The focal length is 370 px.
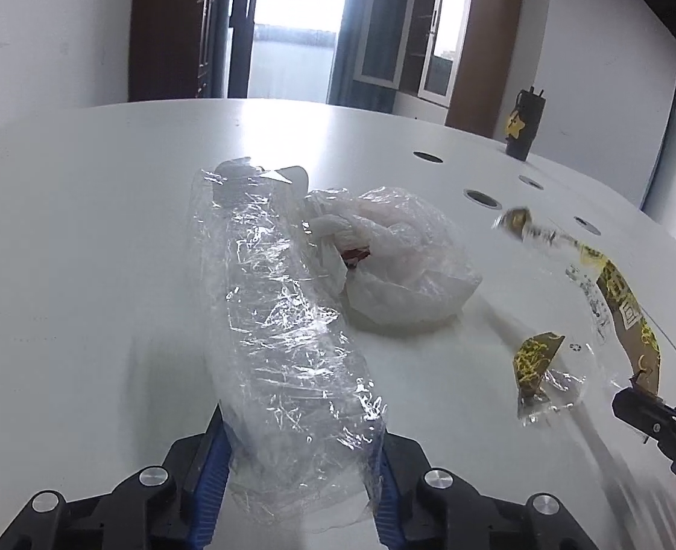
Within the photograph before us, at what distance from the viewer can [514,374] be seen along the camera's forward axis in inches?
8.93

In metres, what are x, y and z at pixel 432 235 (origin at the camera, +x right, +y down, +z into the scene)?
(0.067, -0.029, 0.254)

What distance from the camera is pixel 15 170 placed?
15.67 inches

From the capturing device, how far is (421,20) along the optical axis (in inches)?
91.49

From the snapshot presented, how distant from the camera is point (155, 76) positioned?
1.88m

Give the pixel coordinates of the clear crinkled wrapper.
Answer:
(284, 343)

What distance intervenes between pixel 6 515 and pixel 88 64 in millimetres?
1849

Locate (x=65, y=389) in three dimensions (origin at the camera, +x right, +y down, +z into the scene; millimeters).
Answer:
(-143, 57, 149)

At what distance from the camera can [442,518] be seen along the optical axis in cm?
6.3

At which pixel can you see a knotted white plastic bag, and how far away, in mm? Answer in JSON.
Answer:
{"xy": [402, 271], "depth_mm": 241}

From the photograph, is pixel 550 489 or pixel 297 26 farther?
pixel 297 26

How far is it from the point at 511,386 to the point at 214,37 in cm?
320.8

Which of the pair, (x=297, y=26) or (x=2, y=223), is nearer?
(x=2, y=223)

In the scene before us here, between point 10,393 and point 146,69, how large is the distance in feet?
7.84

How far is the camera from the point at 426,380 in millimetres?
208

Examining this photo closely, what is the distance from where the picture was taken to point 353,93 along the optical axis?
295.7 cm

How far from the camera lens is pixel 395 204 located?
10.27 inches

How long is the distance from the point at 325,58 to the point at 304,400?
3.56m
